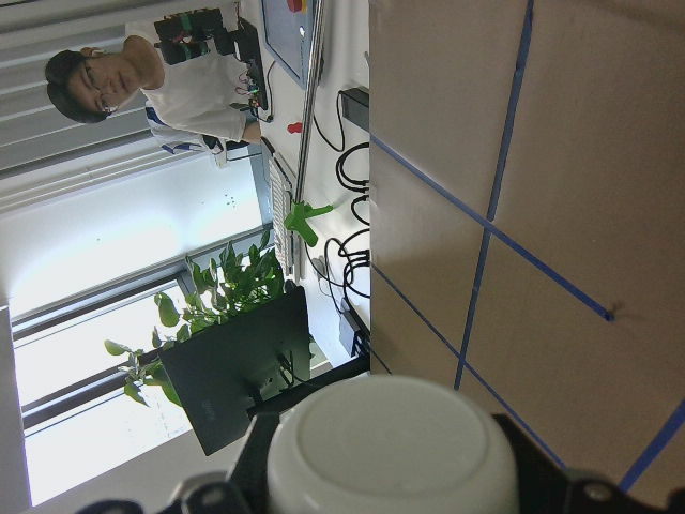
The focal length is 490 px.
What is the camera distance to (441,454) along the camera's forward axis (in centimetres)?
11.3

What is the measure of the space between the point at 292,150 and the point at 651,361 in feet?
3.049

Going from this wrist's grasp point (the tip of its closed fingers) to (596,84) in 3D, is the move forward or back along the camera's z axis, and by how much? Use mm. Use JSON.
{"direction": "forward", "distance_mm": 209}

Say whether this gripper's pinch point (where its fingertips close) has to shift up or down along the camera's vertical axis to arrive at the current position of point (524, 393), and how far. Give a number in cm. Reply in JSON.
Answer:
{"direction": "down", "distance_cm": 10.9}

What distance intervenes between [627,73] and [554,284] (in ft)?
0.691

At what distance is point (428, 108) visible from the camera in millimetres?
556

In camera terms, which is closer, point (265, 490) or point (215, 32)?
point (265, 490)

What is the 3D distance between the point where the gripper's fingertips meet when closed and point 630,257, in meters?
0.329

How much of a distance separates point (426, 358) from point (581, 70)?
0.532 m

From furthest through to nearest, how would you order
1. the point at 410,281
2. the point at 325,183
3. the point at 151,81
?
the point at 151,81 > the point at 325,183 > the point at 410,281

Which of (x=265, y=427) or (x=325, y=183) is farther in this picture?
(x=325, y=183)

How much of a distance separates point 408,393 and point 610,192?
334 mm

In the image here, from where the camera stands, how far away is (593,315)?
457 mm

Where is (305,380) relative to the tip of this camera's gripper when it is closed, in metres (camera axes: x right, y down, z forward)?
(-0.120, 0.261, 1.098)

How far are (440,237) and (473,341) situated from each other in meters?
0.148

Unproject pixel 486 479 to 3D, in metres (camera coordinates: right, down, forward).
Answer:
(0.030, 0.049, 0.107)

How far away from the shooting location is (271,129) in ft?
4.176

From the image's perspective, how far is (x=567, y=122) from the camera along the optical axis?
403 mm

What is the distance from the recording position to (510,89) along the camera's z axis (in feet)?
1.456

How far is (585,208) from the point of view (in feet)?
1.376

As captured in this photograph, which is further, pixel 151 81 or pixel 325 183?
pixel 151 81

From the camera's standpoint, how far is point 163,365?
94.9 cm

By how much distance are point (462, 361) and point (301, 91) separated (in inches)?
24.50

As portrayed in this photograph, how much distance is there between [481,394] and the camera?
69.7 centimetres

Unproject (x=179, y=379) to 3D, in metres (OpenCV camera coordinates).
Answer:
(-0.340, 0.252, 0.995)

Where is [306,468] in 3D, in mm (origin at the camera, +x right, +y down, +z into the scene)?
(-9, 48, 111)

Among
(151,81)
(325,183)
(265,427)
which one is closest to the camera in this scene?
(265,427)
